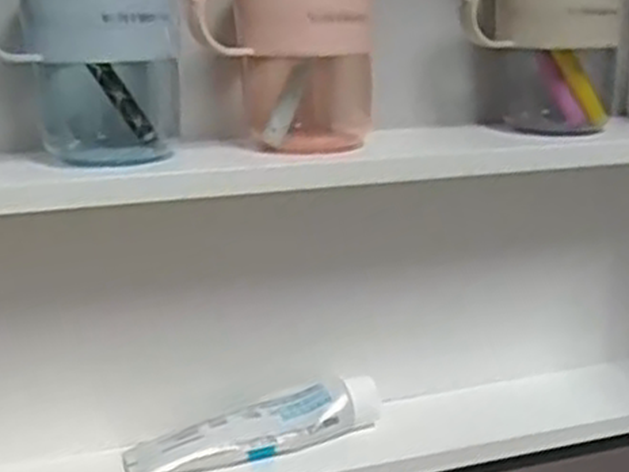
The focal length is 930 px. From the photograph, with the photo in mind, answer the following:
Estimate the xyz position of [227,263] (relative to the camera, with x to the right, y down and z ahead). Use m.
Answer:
(-0.067, 0.021, 0.723)

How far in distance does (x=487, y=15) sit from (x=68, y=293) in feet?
1.174

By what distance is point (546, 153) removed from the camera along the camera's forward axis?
0.650 metres

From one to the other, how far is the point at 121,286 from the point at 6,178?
18.6 cm

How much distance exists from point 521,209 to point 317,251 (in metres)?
0.160

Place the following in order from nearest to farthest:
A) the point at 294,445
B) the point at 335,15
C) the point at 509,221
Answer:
the point at 335,15
the point at 294,445
the point at 509,221

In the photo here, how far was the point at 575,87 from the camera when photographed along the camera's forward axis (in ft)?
1.998

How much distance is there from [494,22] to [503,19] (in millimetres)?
11

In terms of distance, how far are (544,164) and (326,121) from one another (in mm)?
180

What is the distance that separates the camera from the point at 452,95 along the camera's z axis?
2.123 feet

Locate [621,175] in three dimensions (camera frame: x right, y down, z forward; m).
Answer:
(0.214, -0.042, 0.637)

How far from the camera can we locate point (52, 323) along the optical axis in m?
0.691

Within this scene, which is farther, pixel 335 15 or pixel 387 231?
pixel 387 231

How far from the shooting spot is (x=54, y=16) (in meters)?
0.499

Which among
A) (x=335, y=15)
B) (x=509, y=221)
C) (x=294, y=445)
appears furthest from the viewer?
(x=509, y=221)

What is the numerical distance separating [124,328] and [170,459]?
0.163 m

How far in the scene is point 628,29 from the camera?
68.4 cm

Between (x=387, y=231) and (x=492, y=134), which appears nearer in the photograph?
(x=492, y=134)

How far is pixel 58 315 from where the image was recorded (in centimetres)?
69.2

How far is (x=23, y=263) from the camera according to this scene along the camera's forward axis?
2.231 feet

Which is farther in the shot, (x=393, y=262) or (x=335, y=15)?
(x=393, y=262)

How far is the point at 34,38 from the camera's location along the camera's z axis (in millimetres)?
503

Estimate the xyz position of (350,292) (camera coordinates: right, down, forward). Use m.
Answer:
(0.029, 0.045, 0.740)
